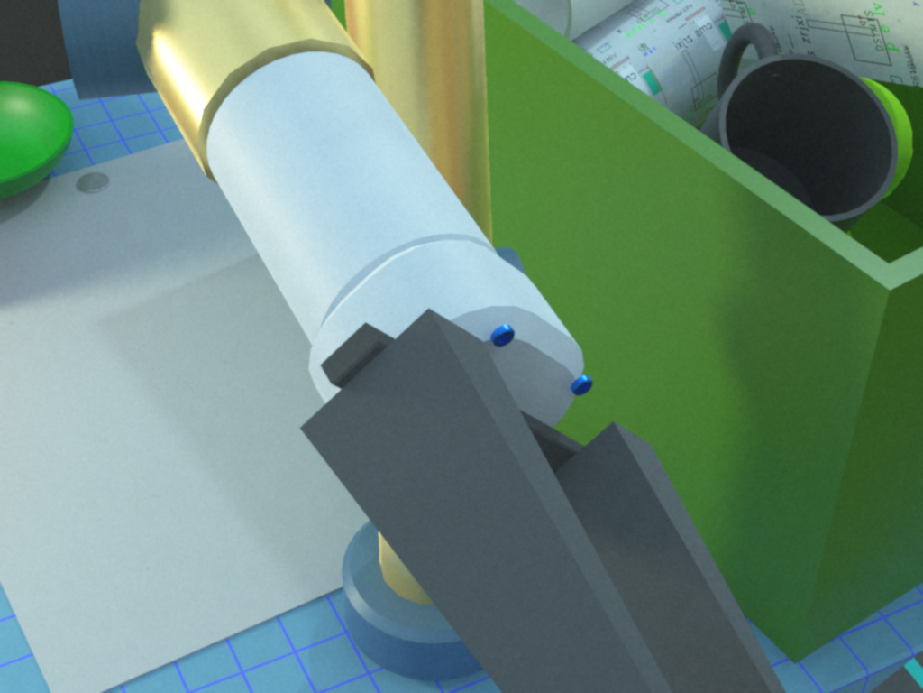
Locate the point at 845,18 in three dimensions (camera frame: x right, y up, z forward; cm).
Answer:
(18.2, 15.5, 72.2)

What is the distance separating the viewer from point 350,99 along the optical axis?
355mm

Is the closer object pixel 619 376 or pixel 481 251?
pixel 481 251

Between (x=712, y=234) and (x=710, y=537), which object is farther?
(x=710, y=537)

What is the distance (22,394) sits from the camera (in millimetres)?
818

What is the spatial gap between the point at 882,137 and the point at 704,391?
0.521ft

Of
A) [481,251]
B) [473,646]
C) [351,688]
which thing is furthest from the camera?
[351,688]

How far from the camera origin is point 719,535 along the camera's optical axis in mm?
703

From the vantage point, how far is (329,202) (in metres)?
0.334

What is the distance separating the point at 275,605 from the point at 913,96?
478 millimetres

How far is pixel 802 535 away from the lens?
0.648 metres

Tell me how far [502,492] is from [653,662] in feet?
0.125

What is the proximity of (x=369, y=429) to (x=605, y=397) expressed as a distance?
0.473 meters

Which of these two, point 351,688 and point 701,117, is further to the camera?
point 701,117

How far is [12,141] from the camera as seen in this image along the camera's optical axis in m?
0.989

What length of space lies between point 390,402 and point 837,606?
1.499 feet

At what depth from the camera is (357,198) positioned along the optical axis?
1.090ft

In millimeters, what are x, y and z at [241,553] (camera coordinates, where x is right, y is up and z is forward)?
(-107, -100, 737)

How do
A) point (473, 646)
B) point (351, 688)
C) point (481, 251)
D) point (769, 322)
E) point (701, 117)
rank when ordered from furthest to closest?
1. point (701, 117)
2. point (351, 688)
3. point (769, 322)
4. point (481, 251)
5. point (473, 646)

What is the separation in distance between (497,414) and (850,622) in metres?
0.479

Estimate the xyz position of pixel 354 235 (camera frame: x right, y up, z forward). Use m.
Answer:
(-0.023, 0.024, 0.327)

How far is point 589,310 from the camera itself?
72.4 centimetres

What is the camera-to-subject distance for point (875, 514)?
65.0 centimetres
